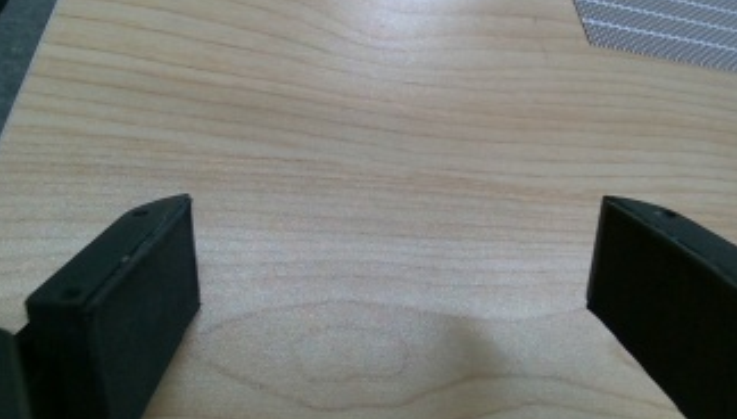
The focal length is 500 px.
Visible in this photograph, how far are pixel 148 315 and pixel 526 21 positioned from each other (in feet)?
0.52

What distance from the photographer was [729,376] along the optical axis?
6.8 cm

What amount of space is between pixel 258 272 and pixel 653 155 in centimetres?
13.0

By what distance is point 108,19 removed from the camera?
0.421 ft

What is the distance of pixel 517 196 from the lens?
137 mm

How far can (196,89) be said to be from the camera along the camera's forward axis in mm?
126

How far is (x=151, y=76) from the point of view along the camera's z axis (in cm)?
12.4

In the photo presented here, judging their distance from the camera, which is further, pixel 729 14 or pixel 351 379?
pixel 729 14

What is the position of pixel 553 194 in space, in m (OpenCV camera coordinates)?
(0.052, -0.004, 0.141)

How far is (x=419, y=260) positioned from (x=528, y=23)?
105mm

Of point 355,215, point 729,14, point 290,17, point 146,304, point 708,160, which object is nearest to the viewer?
point 146,304

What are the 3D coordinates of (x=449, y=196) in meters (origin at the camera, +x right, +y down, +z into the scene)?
(0.021, -0.003, 0.131)

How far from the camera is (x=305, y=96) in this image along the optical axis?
13.4 cm

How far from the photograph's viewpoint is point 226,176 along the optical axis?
11.7cm

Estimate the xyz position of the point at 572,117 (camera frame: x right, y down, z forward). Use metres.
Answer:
(0.065, -0.029, 0.158)

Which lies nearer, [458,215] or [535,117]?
[458,215]

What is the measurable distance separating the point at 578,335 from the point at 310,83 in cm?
9.5

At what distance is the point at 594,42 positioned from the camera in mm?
180

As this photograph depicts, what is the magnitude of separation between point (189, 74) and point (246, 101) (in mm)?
17

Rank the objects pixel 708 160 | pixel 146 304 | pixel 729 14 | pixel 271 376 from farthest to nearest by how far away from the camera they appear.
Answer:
pixel 729 14 > pixel 708 160 > pixel 271 376 > pixel 146 304

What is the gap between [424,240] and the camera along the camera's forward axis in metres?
0.12
